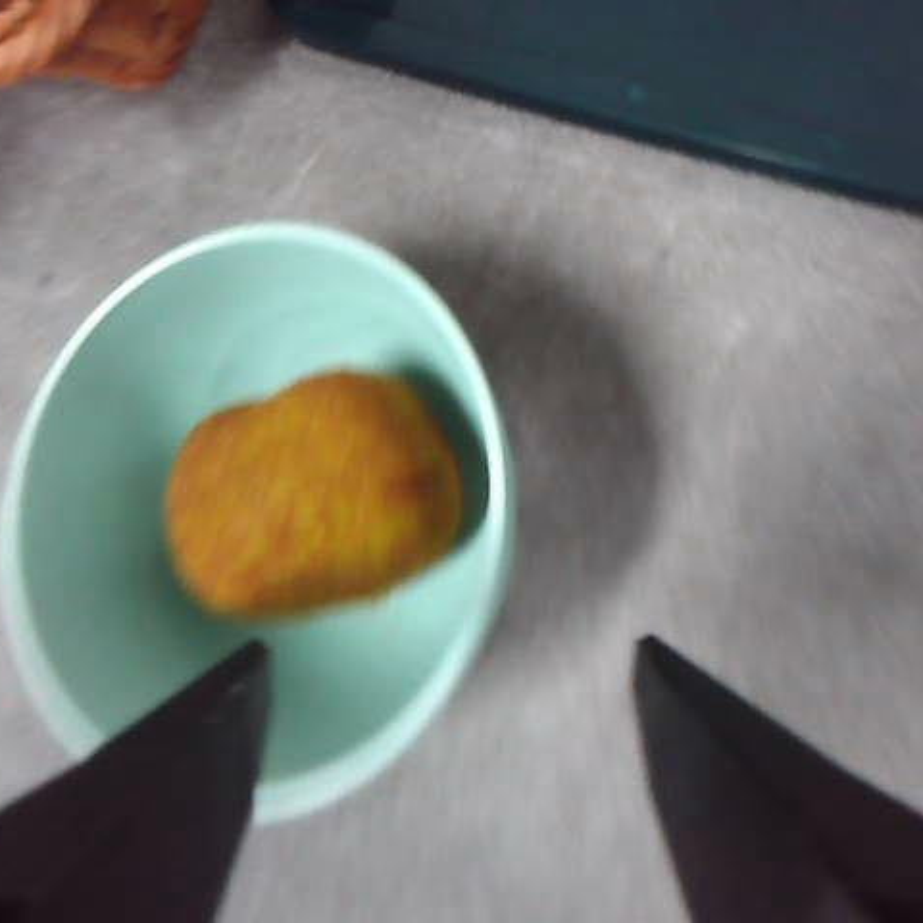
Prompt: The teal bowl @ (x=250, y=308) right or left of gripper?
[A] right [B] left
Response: B

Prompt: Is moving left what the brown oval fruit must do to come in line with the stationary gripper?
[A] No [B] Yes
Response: A

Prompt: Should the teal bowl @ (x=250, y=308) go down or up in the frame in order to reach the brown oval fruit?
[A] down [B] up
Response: A

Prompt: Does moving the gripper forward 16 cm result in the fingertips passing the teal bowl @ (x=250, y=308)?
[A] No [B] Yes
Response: B

